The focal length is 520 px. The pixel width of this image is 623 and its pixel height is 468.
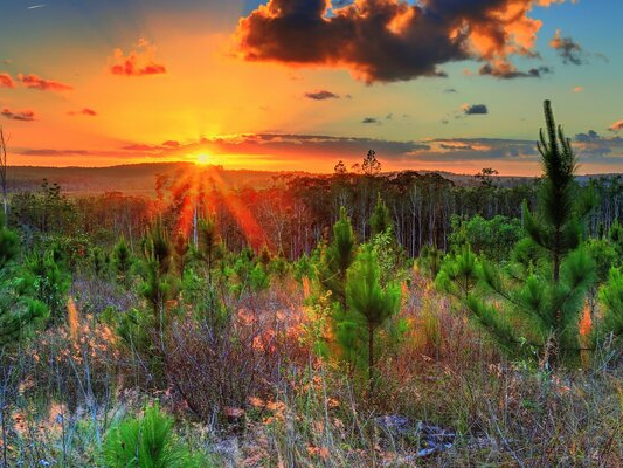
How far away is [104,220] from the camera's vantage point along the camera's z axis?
77475 millimetres

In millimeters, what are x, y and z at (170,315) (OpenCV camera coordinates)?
(-2046, 1177, 7555)

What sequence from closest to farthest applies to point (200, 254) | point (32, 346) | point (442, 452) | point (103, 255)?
point (442, 452) < point (32, 346) < point (200, 254) < point (103, 255)

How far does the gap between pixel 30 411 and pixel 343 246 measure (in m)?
3.70

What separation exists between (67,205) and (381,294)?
3621cm

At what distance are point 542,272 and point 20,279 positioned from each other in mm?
7143

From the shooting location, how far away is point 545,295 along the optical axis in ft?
19.3

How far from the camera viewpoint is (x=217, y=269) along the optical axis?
1093 centimetres

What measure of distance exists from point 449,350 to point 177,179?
164 feet

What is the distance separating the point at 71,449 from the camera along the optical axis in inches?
142

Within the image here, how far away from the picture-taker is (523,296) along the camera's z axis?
598cm

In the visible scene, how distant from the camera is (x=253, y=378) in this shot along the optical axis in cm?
540

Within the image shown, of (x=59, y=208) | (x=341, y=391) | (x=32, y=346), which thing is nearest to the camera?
(x=341, y=391)

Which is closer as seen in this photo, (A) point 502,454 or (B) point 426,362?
(A) point 502,454

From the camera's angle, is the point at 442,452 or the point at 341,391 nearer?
the point at 442,452

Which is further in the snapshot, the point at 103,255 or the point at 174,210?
the point at 174,210

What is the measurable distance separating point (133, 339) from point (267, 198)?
60497 mm

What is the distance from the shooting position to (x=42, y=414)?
4.84 m

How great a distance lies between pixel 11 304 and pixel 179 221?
4382 cm

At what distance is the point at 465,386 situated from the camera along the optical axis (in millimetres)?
5088

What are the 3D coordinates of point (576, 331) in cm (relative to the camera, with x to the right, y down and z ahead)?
(310, 114, 595)

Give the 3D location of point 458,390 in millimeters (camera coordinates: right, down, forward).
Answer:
(1507, 1596, 5245)

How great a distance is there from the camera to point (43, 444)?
12.5 feet
